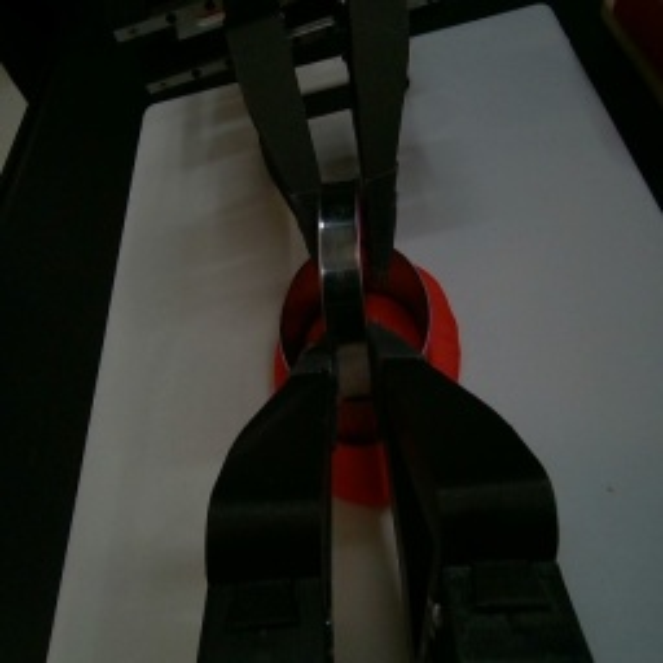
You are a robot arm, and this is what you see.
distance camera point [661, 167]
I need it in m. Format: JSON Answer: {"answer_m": 0.20}
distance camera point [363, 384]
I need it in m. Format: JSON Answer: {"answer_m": 0.13}
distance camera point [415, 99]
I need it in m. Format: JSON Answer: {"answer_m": 0.24}
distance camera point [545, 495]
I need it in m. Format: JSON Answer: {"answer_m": 0.07}
